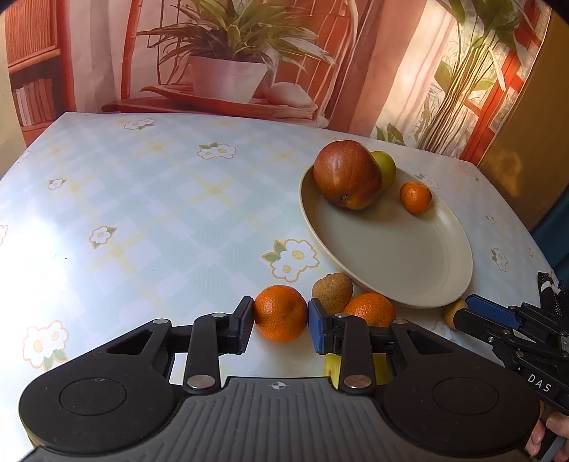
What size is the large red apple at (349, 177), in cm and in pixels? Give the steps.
Real span ≈ 6.9 cm
Opposite edges: (328, 144), (367, 206)
Span in the image = √((367 - 328)² + (206 - 144)²) = 73 px
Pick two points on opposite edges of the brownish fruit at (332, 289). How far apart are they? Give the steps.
Real span ≈ 2.5 cm
Opposite edges: (321, 278), (347, 304)
Span in the image = √((347 - 321)² + (304 - 278)²) = 37 px
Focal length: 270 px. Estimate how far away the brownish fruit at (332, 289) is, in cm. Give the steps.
Depth = focal length × real span / span in the image = 270 × 2.5 / 37 = 18.2 cm
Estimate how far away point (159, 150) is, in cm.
27.6
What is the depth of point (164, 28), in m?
0.311
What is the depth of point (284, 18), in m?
0.325
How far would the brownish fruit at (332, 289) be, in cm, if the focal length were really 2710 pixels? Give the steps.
Depth = focal length × real span / span in the image = 2710 × 2.5 / 37 = 183.1 cm
